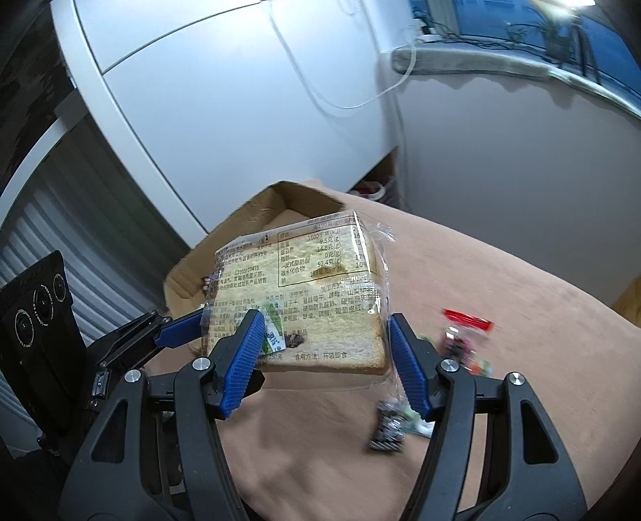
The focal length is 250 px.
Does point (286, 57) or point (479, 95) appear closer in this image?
point (286, 57)

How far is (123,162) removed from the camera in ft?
0.82

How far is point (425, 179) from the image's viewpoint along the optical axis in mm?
751

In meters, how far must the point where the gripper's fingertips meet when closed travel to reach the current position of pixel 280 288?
0.03

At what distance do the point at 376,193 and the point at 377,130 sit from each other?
21.4 centimetres

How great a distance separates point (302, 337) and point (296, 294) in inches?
0.91

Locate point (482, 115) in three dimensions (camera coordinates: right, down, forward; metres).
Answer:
(0.402, -0.346, 0.450)

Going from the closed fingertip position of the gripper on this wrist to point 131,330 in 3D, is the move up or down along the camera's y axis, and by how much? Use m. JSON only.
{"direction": "down", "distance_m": 0.021}

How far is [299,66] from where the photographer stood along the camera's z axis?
15.45 inches

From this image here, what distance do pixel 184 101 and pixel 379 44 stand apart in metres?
0.55

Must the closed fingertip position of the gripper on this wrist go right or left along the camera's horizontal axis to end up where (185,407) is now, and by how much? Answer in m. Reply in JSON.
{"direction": "left", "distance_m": 0.041}

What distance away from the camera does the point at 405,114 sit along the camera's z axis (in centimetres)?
62.1

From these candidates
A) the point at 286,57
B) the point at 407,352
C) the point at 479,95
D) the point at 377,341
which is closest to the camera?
the point at 407,352

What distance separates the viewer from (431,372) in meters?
0.07

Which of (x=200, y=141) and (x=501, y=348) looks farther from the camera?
(x=200, y=141)

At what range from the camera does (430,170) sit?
70.9 centimetres

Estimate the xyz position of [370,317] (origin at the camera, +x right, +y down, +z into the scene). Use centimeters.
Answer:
(2.3, 3.0, 11.1)

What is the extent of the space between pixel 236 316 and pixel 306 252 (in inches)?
2.17

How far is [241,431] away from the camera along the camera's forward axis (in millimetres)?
209

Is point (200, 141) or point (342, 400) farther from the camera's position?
point (200, 141)

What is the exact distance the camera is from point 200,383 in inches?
2.52

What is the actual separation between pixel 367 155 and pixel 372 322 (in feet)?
2.08

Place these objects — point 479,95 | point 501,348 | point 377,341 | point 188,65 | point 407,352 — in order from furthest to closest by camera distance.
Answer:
point 479,95 > point 188,65 > point 501,348 > point 377,341 > point 407,352

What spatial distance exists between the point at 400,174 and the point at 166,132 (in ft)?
2.44

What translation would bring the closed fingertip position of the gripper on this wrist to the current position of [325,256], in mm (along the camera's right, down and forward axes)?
(1, -35, 1)

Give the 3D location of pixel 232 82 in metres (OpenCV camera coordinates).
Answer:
(-0.152, -0.288, 0.325)

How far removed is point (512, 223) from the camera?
1.930 ft
